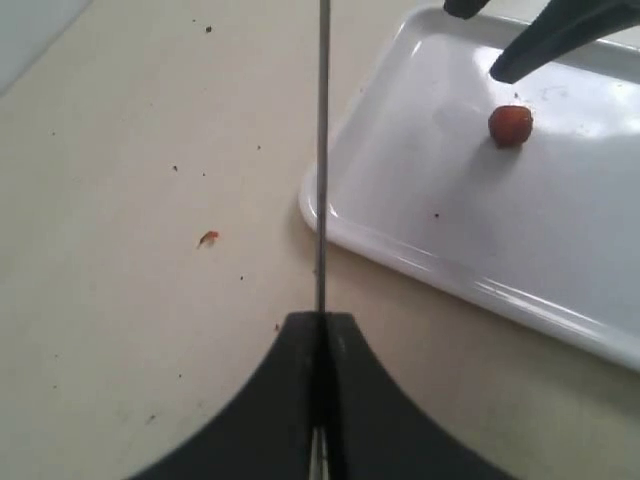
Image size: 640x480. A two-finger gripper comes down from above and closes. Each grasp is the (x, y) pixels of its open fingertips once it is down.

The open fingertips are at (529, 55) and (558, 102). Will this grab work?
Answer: No

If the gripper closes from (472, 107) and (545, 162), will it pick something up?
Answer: Yes

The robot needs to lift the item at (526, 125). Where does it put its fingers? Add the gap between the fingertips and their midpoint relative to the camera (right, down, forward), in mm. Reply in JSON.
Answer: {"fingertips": [[467, 124], [547, 145]], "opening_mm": 45, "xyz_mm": [109, -48, 286]}

